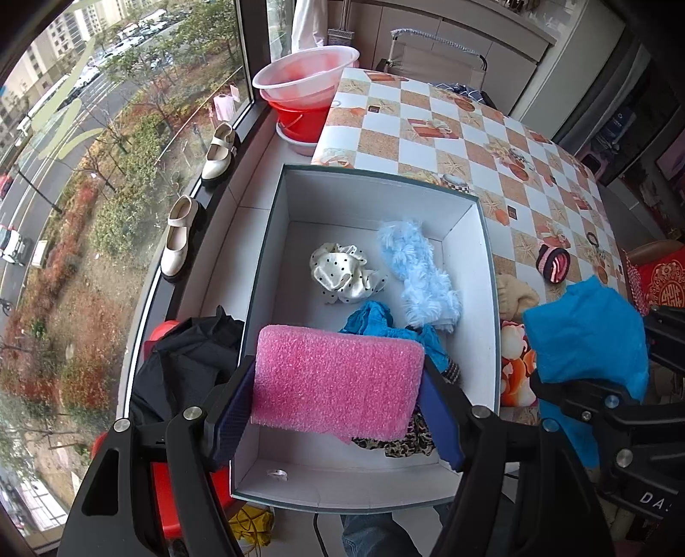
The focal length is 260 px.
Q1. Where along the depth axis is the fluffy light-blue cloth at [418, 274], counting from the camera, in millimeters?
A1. 259 millimeters

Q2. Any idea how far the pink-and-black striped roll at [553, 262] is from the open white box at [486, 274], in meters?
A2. 0.21 meters

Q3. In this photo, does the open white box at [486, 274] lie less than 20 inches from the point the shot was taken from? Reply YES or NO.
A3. YES

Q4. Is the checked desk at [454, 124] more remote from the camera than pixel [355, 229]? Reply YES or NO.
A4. YES

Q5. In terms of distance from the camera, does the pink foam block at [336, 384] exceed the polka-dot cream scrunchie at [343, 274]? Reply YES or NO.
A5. NO

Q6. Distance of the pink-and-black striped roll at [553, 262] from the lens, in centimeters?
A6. 30 centimeters

